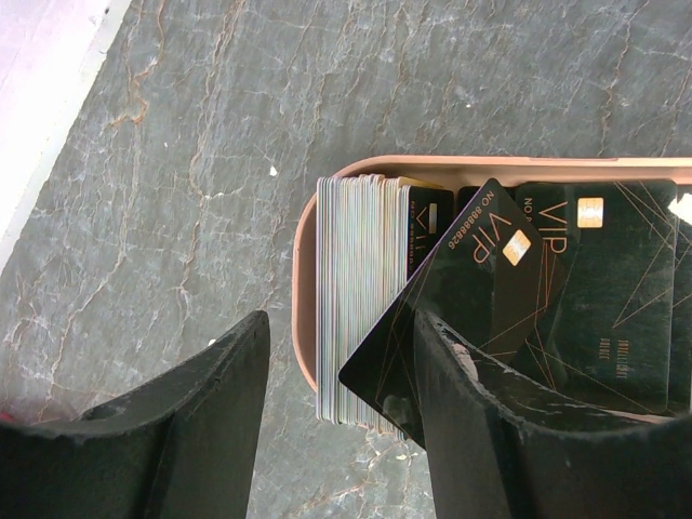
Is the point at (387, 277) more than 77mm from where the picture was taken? Yes
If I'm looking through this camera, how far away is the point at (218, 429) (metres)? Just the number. 0.088
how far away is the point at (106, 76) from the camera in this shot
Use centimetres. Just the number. 25.9
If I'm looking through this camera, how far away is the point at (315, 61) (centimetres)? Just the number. 21.6
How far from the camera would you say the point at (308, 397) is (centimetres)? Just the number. 23.3
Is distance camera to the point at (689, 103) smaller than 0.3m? Yes
